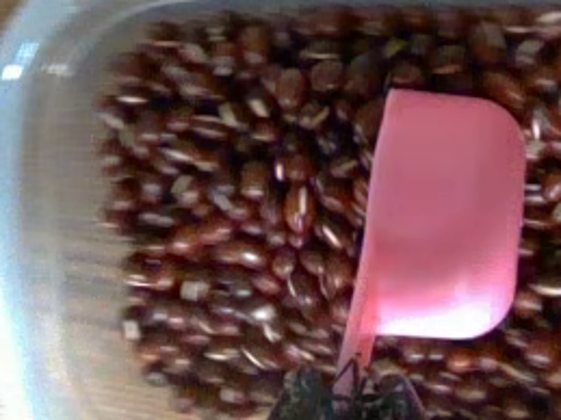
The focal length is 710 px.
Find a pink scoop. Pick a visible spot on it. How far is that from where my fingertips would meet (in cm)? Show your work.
Where the fingertips would meet: pixel (360, 408), depth ≈ 9.5 cm
Pink scoop: pixel (442, 230), depth ≈ 11.6 cm
Forward = object depth − fingertip depth = 11.6 − 9.5 = 2.1 cm
Right of the fingertips ≈ 1.4 cm
Down from the fingertips ≈ -2.2 cm
Total distance = √(forward² + right² + down²) = √(2.1² + 1.4² + (-2.2)²) = 3.3 cm
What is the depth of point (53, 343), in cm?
14.1
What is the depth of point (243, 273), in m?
0.145
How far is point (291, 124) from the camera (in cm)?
13.8
